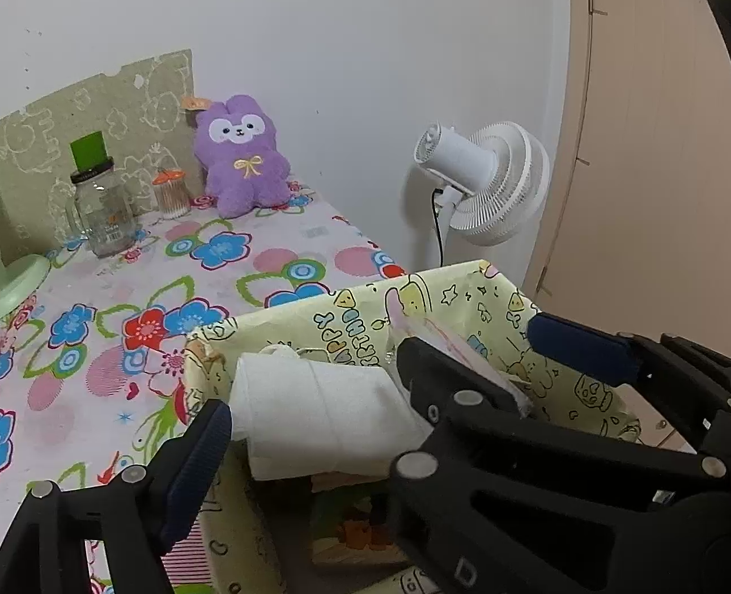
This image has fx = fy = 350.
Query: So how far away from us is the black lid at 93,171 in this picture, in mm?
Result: Depth: 344 mm.
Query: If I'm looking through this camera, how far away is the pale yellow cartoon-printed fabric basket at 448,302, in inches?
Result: Around 8.8 in.
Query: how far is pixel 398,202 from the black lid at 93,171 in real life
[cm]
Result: Roughly 66.3 cm in a straight line.
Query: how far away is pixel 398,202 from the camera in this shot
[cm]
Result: It's 83.3 cm away.
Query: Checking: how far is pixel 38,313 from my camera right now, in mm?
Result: Maybe 315 mm.
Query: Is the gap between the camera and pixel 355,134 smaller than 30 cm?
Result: No
